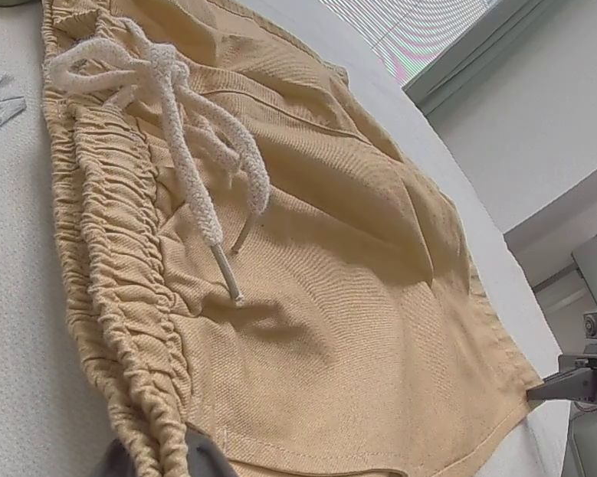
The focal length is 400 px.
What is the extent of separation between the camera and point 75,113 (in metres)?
0.114

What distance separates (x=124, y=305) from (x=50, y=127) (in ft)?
0.241

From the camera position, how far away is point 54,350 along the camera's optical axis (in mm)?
91

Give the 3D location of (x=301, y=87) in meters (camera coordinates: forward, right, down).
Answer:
(0.223, 0.005, -0.085)

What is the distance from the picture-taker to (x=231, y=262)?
0.483ft

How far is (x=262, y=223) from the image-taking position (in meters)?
0.177

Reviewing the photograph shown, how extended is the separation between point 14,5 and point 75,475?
0.707 ft

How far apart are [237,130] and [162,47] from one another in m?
0.041

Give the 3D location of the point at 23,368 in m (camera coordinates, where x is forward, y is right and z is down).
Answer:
(0.082, -0.068, 0.035)

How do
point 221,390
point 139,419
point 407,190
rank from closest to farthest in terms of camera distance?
point 139,419 → point 221,390 → point 407,190

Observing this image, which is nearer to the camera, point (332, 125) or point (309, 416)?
point (309, 416)

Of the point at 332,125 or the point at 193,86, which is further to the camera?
the point at 332,125

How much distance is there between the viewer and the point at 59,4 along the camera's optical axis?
135 mm

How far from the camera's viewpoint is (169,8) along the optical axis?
17.1cm

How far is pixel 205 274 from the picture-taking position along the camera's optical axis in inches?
4.93

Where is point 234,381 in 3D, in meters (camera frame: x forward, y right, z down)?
(0.119, -0.018, 0.044)

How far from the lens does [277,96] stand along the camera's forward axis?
0.213 metres

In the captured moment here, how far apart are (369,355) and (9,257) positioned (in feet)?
0.531

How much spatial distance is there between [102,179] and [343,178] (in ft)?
0.457

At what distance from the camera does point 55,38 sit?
5.15 inches

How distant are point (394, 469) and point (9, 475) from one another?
0.495ft

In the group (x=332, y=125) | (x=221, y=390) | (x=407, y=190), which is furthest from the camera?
(x=407, y=190)
